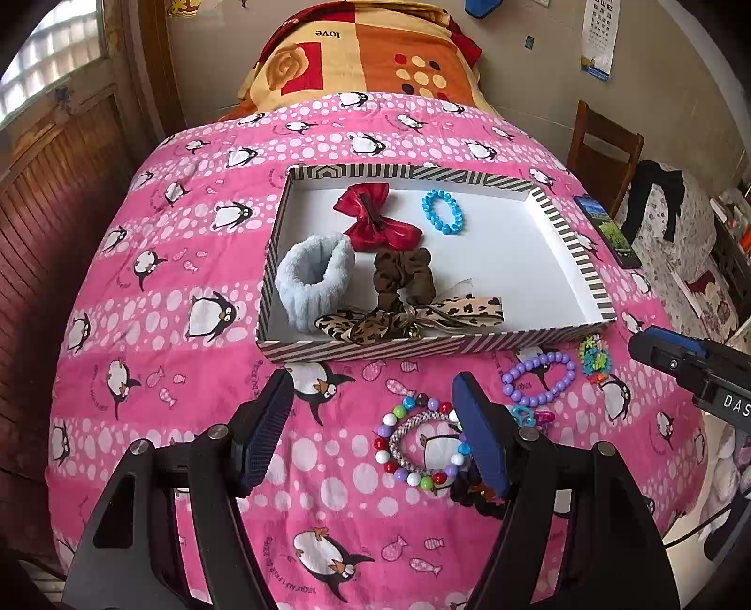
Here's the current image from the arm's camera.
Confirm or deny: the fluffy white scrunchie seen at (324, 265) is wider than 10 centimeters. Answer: Nope.
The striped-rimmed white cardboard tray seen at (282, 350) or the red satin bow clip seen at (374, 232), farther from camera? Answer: The red satin bow clip.
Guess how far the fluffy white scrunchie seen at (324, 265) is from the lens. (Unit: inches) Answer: 9 inches.
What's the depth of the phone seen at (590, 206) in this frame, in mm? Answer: 388 millimeters.
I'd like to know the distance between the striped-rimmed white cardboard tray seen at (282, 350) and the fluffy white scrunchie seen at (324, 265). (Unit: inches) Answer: 3 inches.
